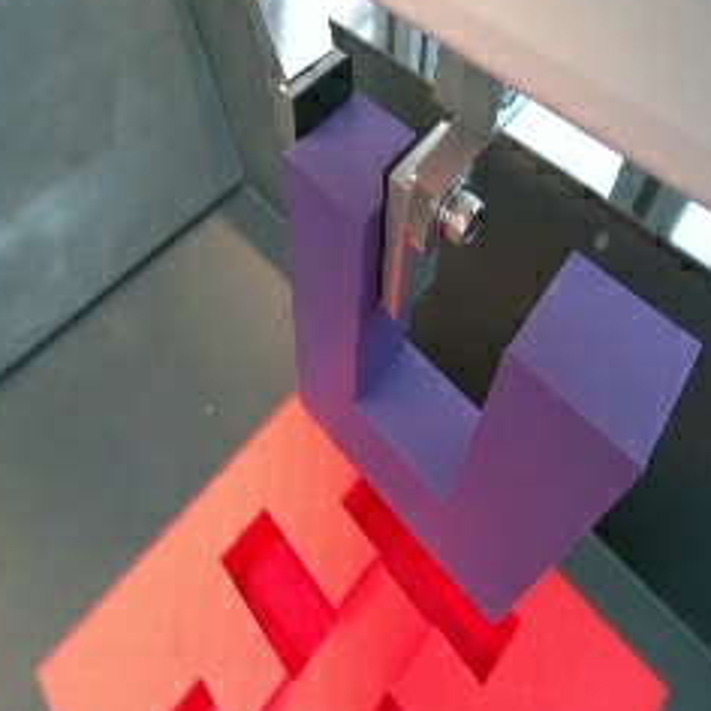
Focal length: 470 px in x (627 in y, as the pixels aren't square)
Q: Report the depth value at the spot at pixel (34, 248). Tell me briefly.
A: Approximately 15.6 inches.
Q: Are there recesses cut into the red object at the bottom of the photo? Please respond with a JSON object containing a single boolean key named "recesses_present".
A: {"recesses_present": true}
Q: Given 14 inches, is the board @ (182, 622) nearer the camera than that? True or false?
A: True.
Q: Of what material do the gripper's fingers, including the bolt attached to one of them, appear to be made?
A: Metal
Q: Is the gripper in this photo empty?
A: No, it is not.
Q: I'm wondering how far the board @ (182, 622) is from the spot at pixel (598, 320). Tell me briefly.
A: ~9.4 inches
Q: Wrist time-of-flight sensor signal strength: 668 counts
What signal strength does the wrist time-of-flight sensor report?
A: The wrist time-of-flight sensor reports a signal strength of 668 counts.
Q: Which is farther out, the spot at pixel (88, 522) or the spot at pixel (598, 320)? Tell me briefly.
A: Farther: the spot at pixel (88, 522)
